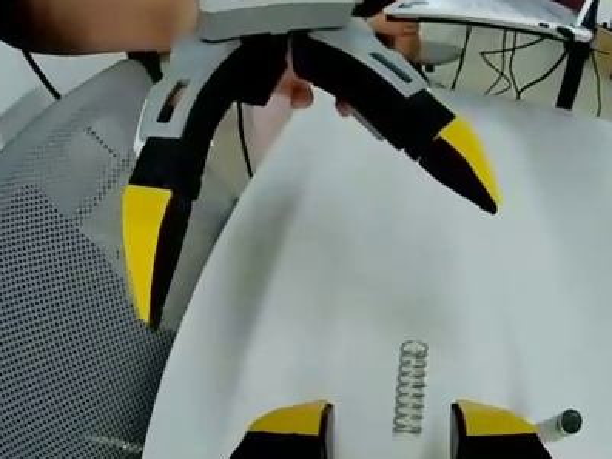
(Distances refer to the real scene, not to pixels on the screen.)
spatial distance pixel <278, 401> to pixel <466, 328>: 0.121 m
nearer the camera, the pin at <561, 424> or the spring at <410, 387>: the pin
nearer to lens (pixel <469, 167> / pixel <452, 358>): pixel <469, 167>
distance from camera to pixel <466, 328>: 0.174 m
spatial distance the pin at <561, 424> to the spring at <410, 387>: 0.087 m
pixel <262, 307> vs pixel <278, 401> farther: pixel <262, 307>
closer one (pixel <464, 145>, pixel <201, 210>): pixel <464, 145>
